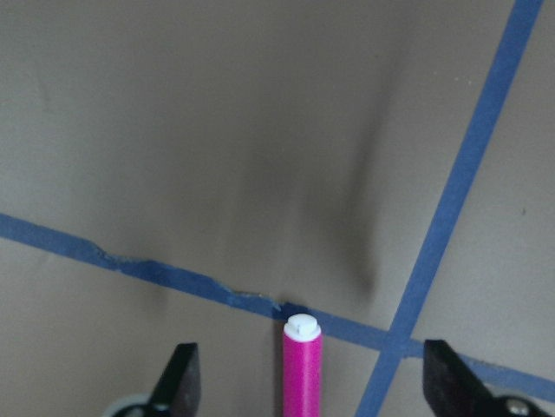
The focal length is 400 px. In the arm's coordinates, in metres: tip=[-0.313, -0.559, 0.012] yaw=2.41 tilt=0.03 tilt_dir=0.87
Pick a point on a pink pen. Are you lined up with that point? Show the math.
Pink pen: pixel (302, 369)
Going straight down, the gripper lands at: (308, 350)
Gap right in the picture ≈ -0.003 m
Gap up in the picture ≈ -0.009 m
Picture right, in the arm's axes = (cos(yaw), sin(yaw)) = (cos(2.41), sin(2.41)) = (-0.744, 0.668)
Picture up, in the arm's axes = (-sin(yaw), cos(yaw)) = (-0.668, -0.744)
Move = gap right · picture right + gap up · picture up = -0.003 · (-0.744, 0.668) + (-0.009) · (-0.668, -0.744) = (0.008, 0.005) m
Goal = tip + move = (-0.313, -0.559) + (0.008, 0.005) = (-0.305, -0.554) m
Distance to move = √(0.008² + 0.005²) = 0.009 m
Lined up (within 0.02 m)? 0.009 < 0.02, so yes
